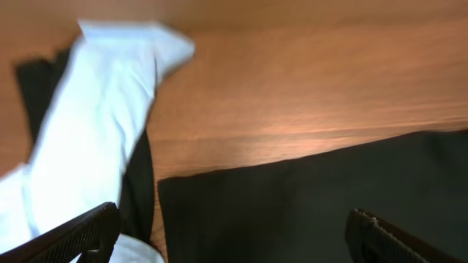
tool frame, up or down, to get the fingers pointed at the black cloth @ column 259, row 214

Down.

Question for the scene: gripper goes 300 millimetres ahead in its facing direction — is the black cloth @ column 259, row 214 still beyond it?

No.

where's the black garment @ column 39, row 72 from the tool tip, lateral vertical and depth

Left by 270 millimetres, then up by 4 millimetres, then forward by 256 millimetres.

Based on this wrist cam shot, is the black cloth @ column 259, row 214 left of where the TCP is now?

No.

